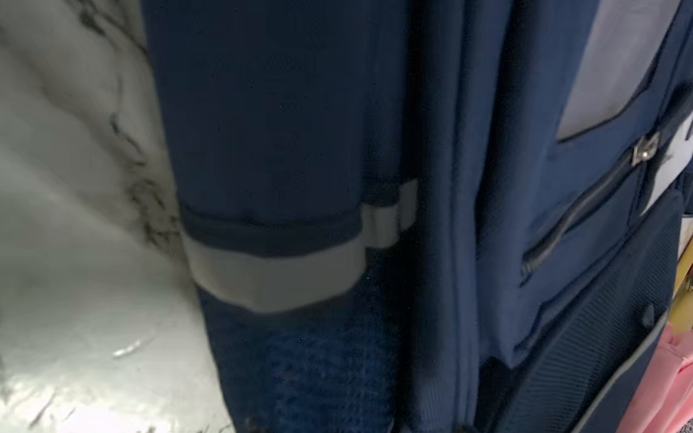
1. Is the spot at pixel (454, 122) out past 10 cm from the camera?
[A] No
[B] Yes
A
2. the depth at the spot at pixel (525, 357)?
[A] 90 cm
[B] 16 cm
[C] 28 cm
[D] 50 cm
B
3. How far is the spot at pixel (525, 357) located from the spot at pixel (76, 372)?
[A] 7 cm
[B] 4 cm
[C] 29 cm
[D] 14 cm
D
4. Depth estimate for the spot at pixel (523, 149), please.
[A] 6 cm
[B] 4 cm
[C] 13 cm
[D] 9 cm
D
